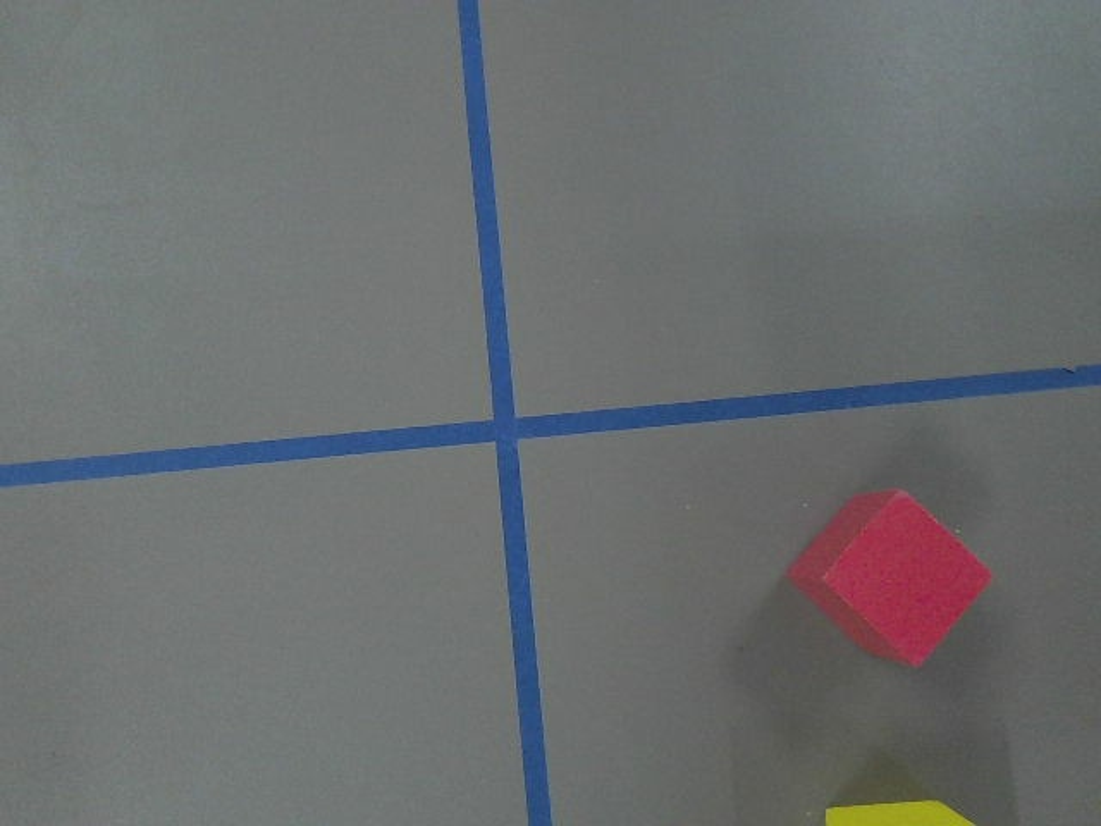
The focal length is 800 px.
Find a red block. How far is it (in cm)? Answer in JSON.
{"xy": [891, 577], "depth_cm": 31.3}
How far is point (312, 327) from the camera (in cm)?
37.4
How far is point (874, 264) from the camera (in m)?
0.381
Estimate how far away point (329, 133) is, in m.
0.386
